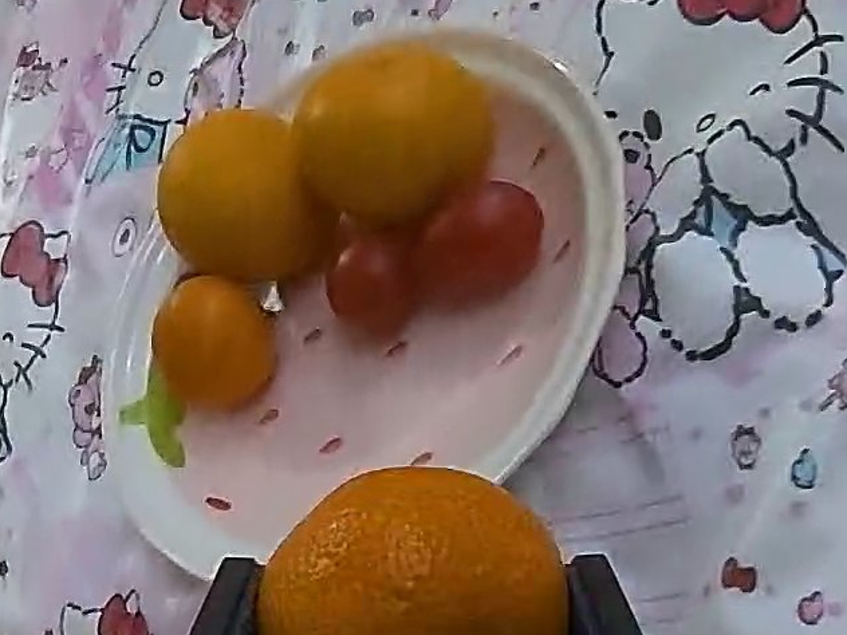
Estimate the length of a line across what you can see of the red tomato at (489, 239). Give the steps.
True span ≈ 4.0 cm
Endpoints: (417, 274), (542, 215)
Span in the image = sqrt((542 - 417)^2 + (274 - 215)^2) = 138 px
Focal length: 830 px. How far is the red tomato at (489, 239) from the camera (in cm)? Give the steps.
Distance from the camera = focal length * true span / span in the image = 830 * 4.0 / 138 = 24.1 cm
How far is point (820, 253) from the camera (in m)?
0.189
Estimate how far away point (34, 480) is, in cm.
32.1
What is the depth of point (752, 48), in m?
0.210
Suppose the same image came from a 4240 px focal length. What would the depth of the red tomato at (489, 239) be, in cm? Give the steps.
Distance from the camera = focal length * true span / span in the image = 4240 * 4.0 / 138 = 122.9 cm
